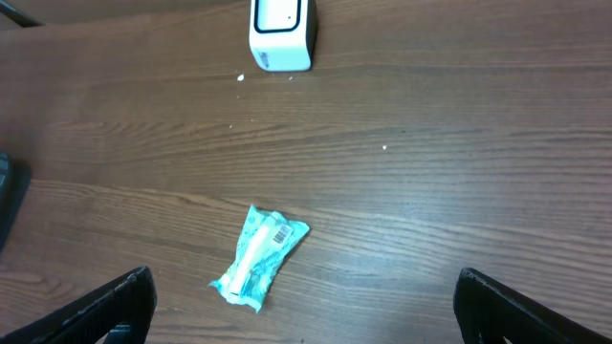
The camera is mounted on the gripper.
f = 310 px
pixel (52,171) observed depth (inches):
23.1
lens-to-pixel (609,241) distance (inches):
12.4
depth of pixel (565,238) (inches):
12.8
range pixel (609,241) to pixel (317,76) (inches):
15.6
